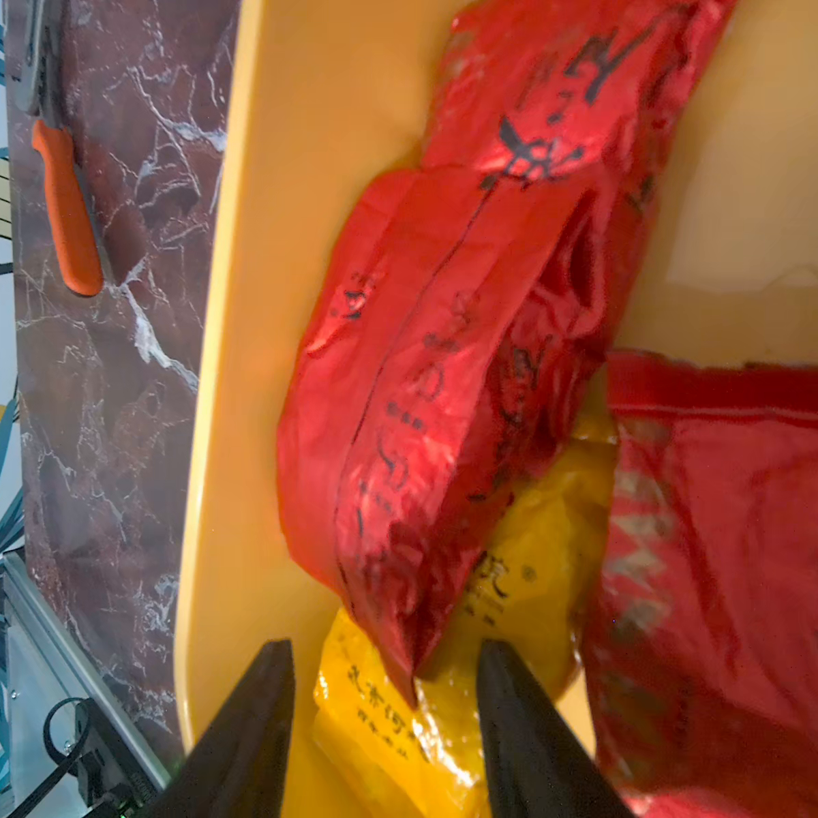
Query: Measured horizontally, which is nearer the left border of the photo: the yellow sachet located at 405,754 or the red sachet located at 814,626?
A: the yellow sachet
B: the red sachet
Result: A: the yellow sachet
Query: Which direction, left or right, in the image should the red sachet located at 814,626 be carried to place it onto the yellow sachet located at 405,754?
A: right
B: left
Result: B: left
